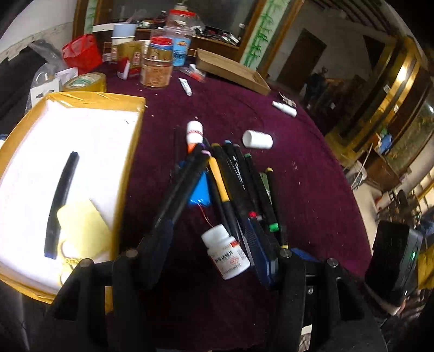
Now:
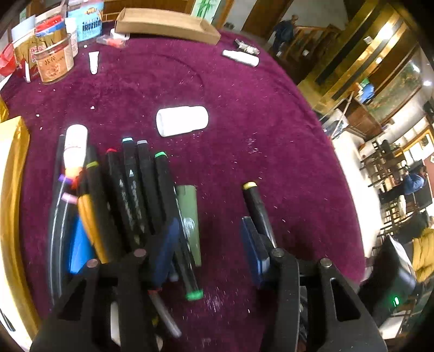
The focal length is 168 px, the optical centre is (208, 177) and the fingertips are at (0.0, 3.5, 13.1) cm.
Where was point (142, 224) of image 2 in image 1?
[243, 185]
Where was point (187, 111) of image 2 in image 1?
[263, 135]
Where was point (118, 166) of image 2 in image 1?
[227, 153]
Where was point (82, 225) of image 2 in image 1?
[207, 176]
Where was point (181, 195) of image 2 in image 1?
[262, 178]
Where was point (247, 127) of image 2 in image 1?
[292, 156]
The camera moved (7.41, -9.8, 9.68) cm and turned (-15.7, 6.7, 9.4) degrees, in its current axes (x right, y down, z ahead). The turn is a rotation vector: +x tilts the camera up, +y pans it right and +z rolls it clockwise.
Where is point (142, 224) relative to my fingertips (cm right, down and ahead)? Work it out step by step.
Match in image 1: (243, 185)
Lens distortion: small
Corrected for the turn = (243, 185) rotated by (15.7, -6.7, -9.4) degrees = (221, 134)
Disparity in y = 134 − 224 = -90 px
Pixels from centre = 134 − 177 = -43 px
Depth = (focal length × move down − pixels from centre × move ahead) / disparity = (168 × (-9.8) − (-43) × 9.68) / (-90) = (-1646.4 − (-416.24)) / (-90) = -1230.16 / (-90) = 13.7 cm
Right of the camera ≈ -5.9 cm
Down from the camera ≈ 4.1 cm
Offset = (right, down, depth) − fingertips = (-5.9, 4.1, 13.7) − (0.0, 3.5, 13.1) = (-5.9, 0.6, 0.6) cm
Between the fingers? no
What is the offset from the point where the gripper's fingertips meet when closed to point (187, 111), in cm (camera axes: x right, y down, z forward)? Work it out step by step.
Match in image 1: (263, 135)
Lens distortion: too large to triangulate
Depth ≈ 18.4 cm
Right of the camera ≈ -2.5 cm
Down from the camera ≈ -7.8 cm
Offset = (right, down, depth) − fingertips = (-2.5, -7.8, 18.4) − (0.0, 3.5, 13.1) = (-2.5, -11.3, 5.3) cm
Between the fingers? no
